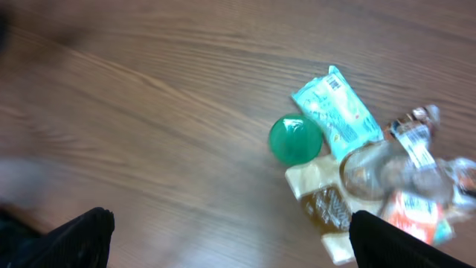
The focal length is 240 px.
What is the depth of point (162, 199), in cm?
42.2
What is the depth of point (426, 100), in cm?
33.5
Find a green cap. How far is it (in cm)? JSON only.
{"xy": [294, 133], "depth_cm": 29.1}
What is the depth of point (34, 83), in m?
0.490
